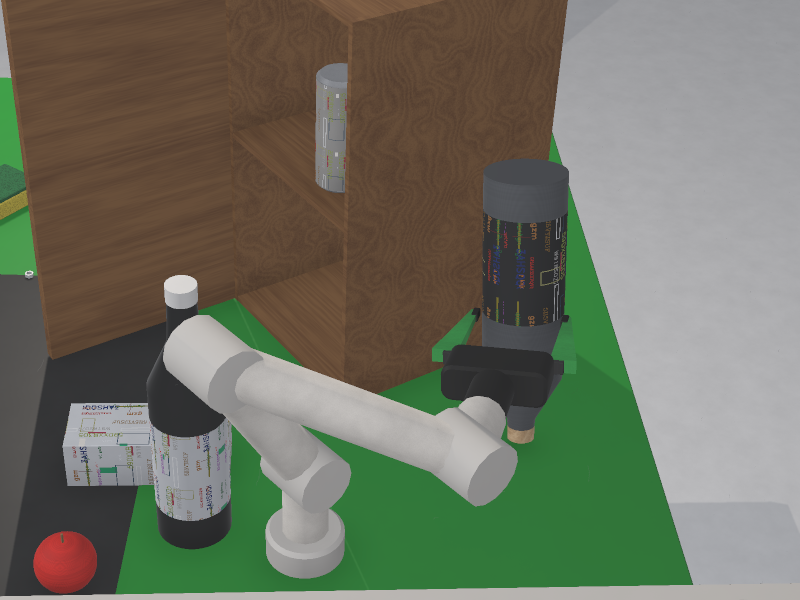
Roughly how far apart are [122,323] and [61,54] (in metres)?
0.37

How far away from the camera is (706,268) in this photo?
3337mm

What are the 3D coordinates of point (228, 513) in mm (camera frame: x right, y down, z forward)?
(-175, 218, 1411)

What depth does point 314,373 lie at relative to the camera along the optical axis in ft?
3.88

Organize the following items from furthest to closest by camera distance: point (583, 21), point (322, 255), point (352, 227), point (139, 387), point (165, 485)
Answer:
point (583, 21)
point (322, 255)
point (139, 387)
point (352, 227)
point (165, 485)

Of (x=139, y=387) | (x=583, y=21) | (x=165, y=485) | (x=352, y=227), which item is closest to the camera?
(x=165, y=485)

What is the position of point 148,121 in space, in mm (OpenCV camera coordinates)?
(-281, -199, 1544)

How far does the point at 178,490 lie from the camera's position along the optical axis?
1356mm

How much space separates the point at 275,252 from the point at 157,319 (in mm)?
171

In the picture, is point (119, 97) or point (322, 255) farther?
point (322, 255)

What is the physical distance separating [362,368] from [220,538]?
27.3 centimetres

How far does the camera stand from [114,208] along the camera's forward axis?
1.58m

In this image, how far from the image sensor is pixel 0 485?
4.806ft

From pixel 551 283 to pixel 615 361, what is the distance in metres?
0.29

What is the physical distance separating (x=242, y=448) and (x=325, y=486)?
23.5cm

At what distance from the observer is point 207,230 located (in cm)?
167.2

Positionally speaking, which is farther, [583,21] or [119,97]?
[583,21]

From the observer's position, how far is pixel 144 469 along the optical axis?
4.791ft

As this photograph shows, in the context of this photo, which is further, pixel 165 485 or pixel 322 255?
pixel 322 255

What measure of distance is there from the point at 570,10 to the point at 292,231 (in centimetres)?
301.6

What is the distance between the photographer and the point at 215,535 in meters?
1.40

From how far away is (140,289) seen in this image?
165.9 cm

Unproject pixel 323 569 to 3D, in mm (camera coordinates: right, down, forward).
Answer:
(-76, 267, 1372)
